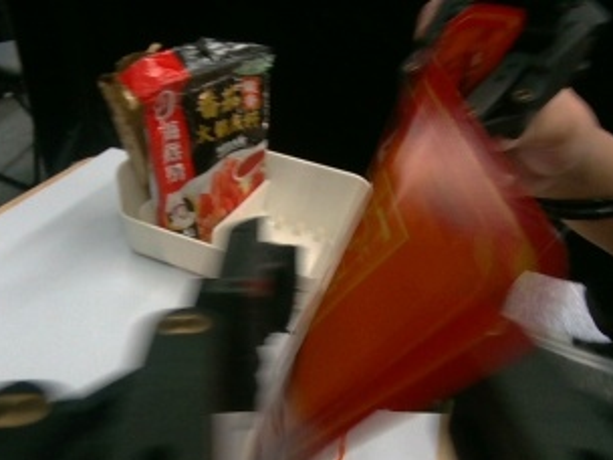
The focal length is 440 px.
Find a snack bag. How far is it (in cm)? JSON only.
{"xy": [198, 83], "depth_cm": 38.8}
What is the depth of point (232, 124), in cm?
44.0
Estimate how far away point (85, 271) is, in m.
0.439
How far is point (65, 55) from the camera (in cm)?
123.4
